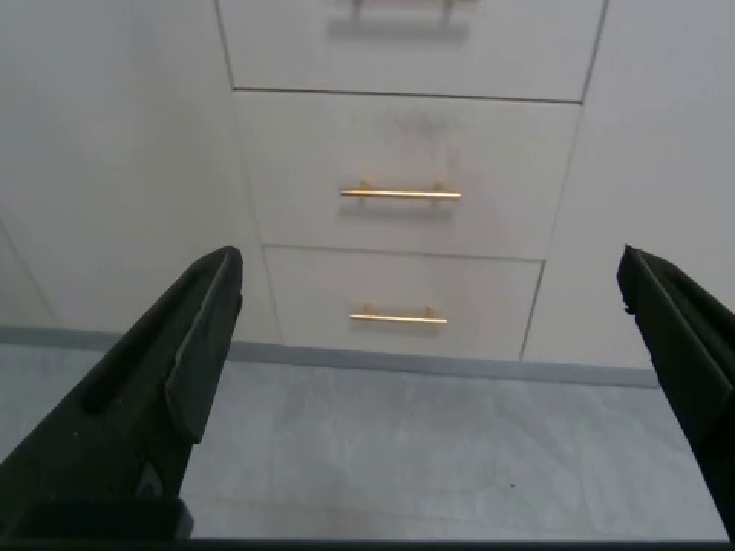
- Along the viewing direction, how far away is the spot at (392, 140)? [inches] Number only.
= 22.9
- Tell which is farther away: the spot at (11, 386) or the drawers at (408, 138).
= spot at (11, 386)
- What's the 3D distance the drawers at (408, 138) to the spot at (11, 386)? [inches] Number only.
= 34.2
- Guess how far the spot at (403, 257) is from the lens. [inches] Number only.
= 26.9
